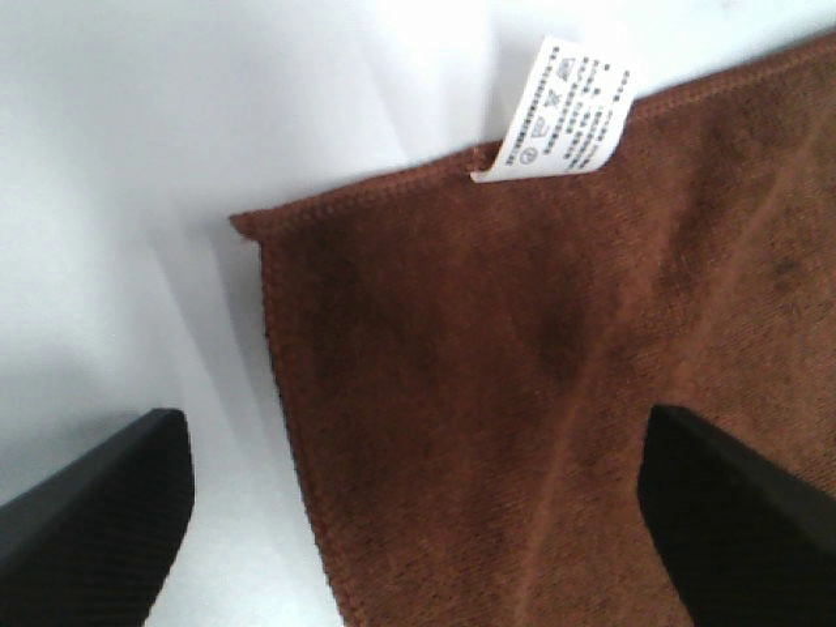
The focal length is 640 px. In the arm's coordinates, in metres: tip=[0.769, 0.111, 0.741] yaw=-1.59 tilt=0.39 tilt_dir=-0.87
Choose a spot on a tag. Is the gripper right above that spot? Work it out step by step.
Tag: at (566, 111)
Going straight down, the gripper lands at: (390, 427)
Error right in the image ≈ 0.033 m
Error up in the image ≈ 0.066 m
Image right, in the arm's axes = (cos(yaw), sin(yaw)) = (cos(-1.59), sin(-1.59)) = (-0.019, -1.000)
Image up, in the arm's axes = (-sin(yaw), cos(yaw)) = (1.000, -0.019)
Move = error right × image right + error up × image up = 0.033 × (-0.019, -1.000) + 0.066 × (1.000, -0.019) = (0.065, -0.034) m
New position = tip + move = (0.769, 0.111) + (0.065, -0.034) = (0.834, 0.077) m
Length of the move = √(0.065² + (-0.034)²) = 0.073 m
Lined up (within 0.02 m)? 0.073 ≥ 0.02, so no
